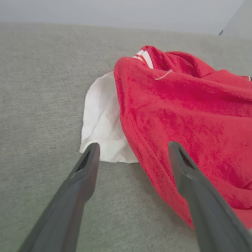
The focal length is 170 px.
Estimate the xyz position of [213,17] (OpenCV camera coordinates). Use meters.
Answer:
(0.283, -0.355, 0.528)

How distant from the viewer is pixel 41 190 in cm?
14.8

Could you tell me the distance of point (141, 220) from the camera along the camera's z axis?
15.4 cm

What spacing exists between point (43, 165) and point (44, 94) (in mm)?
78

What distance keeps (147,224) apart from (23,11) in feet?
1.42

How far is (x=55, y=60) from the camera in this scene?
0.22m

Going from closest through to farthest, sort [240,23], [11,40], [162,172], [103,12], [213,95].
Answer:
[162,172]
[213,95]
[11,40]
[103,12]
[240,23]

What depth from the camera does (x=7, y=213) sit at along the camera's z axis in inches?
5.37

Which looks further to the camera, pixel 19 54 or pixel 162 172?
pixel 19 54

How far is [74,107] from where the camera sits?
7.36 inches

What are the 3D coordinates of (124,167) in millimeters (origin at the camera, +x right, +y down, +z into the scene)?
(-1, 40, 169)

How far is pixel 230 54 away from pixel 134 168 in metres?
0.31

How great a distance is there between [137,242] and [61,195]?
0.11 meters

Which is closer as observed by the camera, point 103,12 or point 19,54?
point 19,54

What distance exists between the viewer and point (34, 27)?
0.789 ft

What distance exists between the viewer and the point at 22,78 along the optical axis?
0.637 feet

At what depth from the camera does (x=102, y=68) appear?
0.734 feet

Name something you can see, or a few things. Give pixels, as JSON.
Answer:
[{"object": "garment", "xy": [192, 115]}]
